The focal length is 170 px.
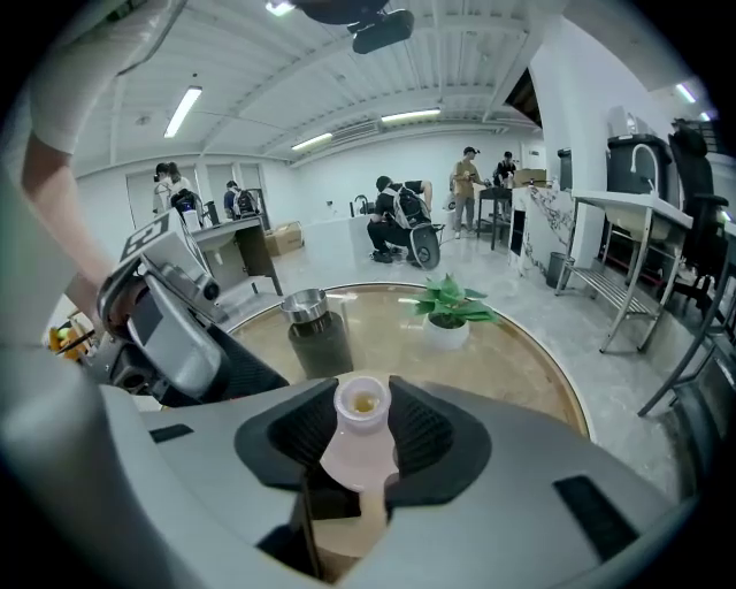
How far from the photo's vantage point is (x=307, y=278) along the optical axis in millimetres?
1980

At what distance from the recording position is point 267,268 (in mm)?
1517

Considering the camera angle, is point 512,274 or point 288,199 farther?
point 288,199

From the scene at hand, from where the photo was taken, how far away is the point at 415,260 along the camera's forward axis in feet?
6.362

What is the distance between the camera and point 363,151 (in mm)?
4176

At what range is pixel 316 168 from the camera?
4827mm

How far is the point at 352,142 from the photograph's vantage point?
3.897m

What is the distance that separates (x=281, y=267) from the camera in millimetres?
2701

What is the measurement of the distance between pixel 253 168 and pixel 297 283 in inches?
183.78

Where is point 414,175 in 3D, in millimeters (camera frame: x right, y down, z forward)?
(1361, -3081, 4071)

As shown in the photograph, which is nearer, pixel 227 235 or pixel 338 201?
pixel 227 235

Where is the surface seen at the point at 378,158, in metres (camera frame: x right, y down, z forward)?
(0.423, -3.677, 4.150)

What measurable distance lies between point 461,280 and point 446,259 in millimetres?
611

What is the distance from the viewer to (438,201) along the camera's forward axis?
4172mm

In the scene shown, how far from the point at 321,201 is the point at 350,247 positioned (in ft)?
13.993

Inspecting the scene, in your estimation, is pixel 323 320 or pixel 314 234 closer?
pixel 323 320

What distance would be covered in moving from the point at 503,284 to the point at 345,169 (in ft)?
16.955
